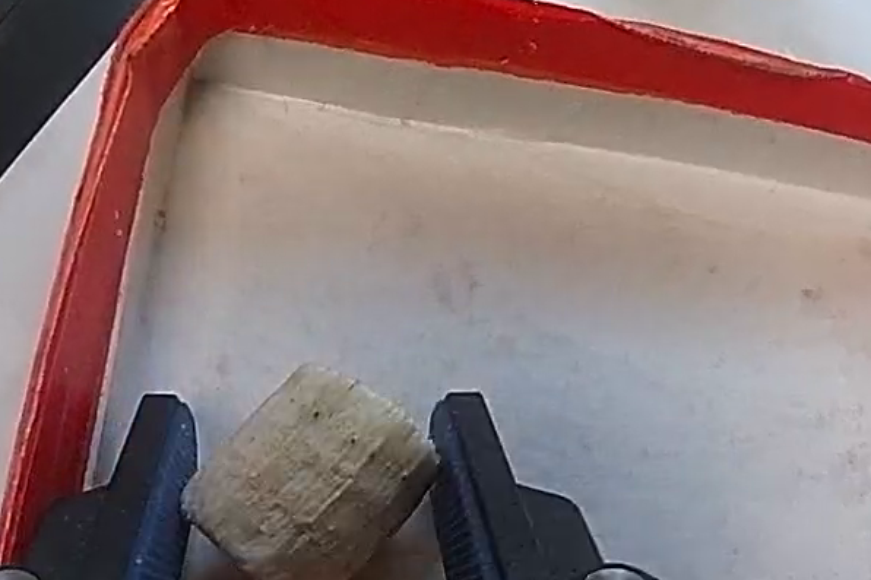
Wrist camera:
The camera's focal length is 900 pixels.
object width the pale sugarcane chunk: 0.029 m
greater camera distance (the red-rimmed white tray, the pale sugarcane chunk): the red-rimmed white tray
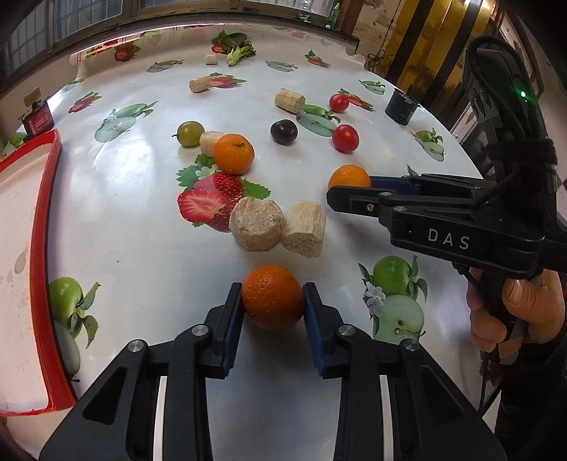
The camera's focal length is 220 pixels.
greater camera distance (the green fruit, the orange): the green fruit
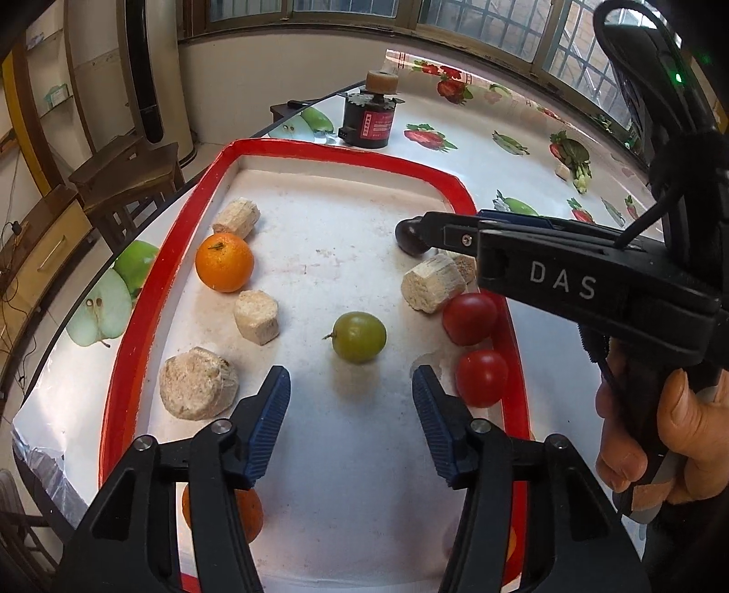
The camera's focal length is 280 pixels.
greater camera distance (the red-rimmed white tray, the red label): the red label
